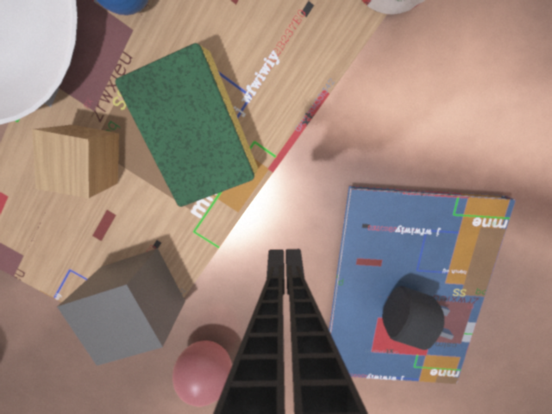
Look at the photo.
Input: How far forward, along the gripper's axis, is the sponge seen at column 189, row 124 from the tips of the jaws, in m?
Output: 0.084 m ahead.
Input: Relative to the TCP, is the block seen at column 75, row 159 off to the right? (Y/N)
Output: N
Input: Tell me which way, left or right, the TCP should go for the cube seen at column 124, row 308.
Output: I'm going with left.
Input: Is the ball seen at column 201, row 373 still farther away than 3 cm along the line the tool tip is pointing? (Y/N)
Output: Y
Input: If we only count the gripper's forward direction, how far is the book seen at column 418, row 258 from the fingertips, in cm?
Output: 10.5 cm along the approach axis.
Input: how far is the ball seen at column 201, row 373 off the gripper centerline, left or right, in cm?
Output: Close to 7.3 cm left.
